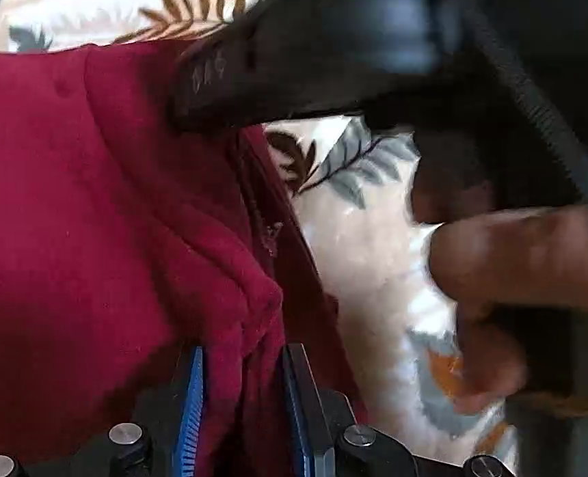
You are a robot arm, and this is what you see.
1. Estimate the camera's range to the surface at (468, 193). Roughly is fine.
96 mm.
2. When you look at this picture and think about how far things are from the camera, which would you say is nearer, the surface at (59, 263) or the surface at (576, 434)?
The surface at (576, 434).
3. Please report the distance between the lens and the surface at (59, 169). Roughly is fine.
132 mm.
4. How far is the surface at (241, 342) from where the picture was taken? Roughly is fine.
117 mm.
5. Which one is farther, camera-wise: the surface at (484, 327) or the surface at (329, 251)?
The surface at (329, 251).
